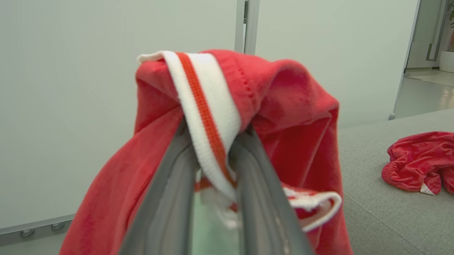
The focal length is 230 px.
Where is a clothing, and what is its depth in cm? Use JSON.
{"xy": [435, 157], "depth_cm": 43.7}
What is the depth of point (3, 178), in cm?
65.0
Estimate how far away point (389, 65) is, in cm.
116.0
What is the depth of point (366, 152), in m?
0.588
